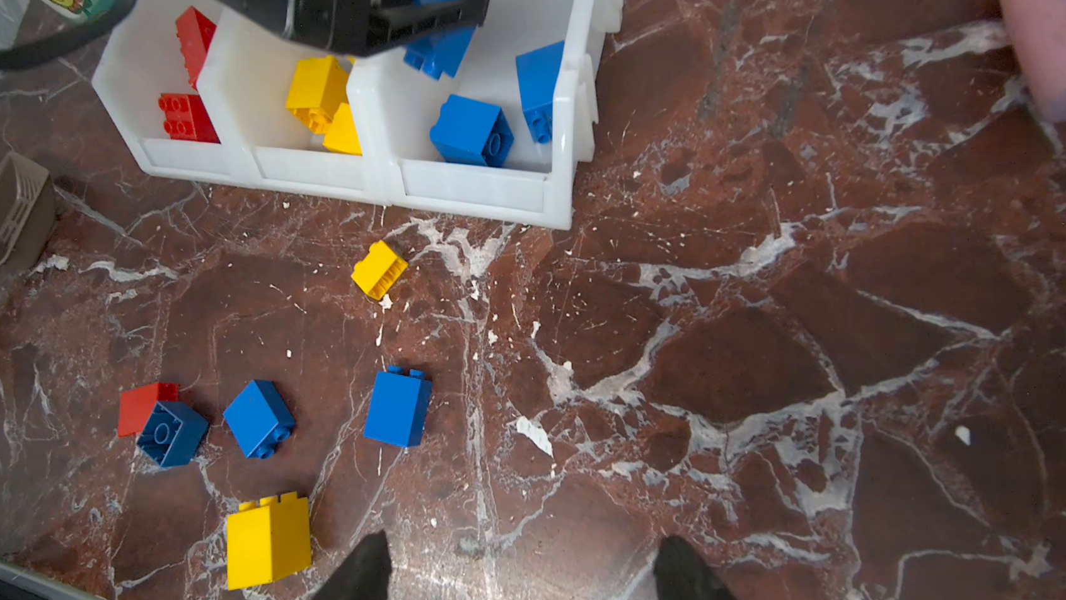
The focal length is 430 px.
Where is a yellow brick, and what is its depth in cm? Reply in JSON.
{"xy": [269, 551], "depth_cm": 24.6}
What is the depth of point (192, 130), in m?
0.346
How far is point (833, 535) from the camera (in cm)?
20.1
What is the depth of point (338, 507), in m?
0.274
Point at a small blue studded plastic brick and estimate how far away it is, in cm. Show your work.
Location: (176, 427)
Edges: (147, 421), (197, 448)
Span in the image = √((197 - 147)² + (448 - 421)²) = 57 px
Real span ≈ 4.1 cm
Depth = focal length · real span / span in the image = 430 · 4.1 / 57 = 30.9 cm
